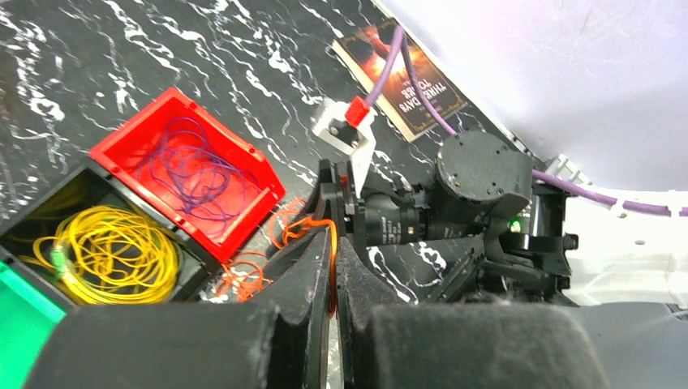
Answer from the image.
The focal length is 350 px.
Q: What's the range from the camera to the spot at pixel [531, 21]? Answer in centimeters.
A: 51.8 cm.
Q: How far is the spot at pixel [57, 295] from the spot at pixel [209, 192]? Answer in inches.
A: 7.6 in.
